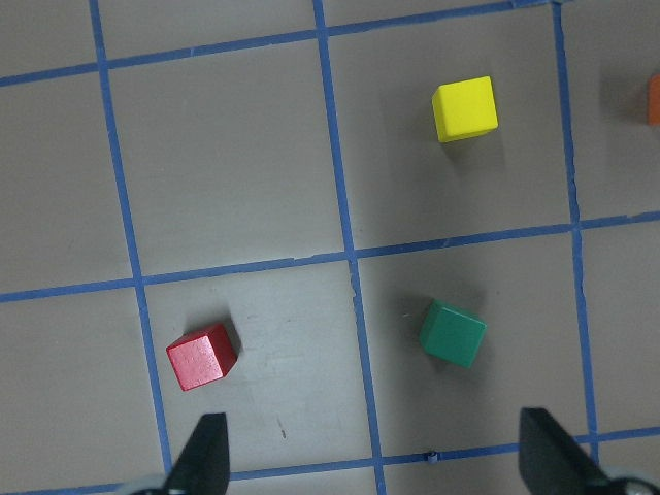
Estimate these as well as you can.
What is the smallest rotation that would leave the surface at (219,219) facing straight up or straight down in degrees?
0
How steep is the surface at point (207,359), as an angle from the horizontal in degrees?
1
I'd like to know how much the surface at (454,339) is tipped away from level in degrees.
1
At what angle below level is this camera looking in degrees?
85
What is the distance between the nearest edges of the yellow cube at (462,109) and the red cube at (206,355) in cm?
29.7
